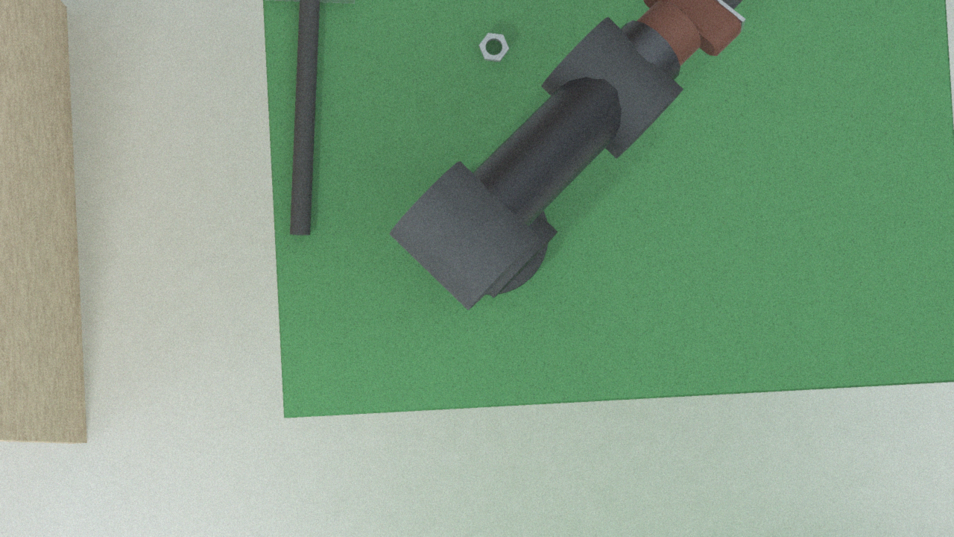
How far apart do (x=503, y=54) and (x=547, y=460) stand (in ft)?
2.993

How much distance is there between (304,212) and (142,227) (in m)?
0.818

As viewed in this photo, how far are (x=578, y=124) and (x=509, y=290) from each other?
0.404 meters

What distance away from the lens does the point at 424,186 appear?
4.054m

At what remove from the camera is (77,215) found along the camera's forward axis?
188.94 inches

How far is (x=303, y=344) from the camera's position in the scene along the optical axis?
404.3cm

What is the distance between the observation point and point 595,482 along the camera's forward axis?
4.777 meters

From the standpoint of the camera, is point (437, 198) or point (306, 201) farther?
point (306, 201)

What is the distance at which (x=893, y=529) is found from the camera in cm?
477.3

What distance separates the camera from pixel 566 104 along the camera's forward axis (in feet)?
12.067

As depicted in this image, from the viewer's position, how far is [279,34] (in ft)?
13.335

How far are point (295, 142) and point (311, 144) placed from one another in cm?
1.9

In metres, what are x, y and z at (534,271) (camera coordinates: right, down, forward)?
(0.069, 0.004, 4.015)

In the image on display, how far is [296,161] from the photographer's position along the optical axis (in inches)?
158.76

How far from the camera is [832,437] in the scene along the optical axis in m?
4.781

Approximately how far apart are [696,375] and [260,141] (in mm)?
1012

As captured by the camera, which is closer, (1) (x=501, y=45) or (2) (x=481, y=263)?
(2) (x=481, y=263)

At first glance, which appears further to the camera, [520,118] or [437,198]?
[520,118]

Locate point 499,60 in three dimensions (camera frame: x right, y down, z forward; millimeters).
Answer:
(28, -254, 4048)

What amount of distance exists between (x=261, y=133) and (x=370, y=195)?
78.1 cm

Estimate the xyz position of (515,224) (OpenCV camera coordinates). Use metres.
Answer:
(0.041, -0.047, 3.551)
